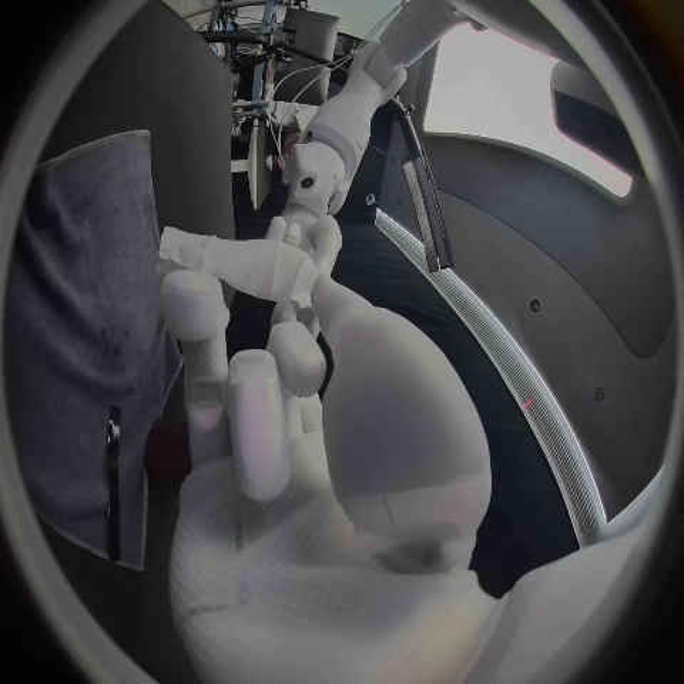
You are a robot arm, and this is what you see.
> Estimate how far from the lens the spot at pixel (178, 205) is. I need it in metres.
0.23
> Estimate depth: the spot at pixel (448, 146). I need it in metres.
1.30
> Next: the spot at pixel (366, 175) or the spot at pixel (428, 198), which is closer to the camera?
spot at pixel (428, 198)
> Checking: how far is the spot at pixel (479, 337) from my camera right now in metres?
1.47
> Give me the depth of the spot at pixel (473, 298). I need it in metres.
1.47
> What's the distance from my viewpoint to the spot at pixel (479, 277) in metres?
1.37
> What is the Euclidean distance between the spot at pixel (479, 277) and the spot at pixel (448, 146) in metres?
1.08
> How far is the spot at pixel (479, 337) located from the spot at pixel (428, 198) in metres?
1.35
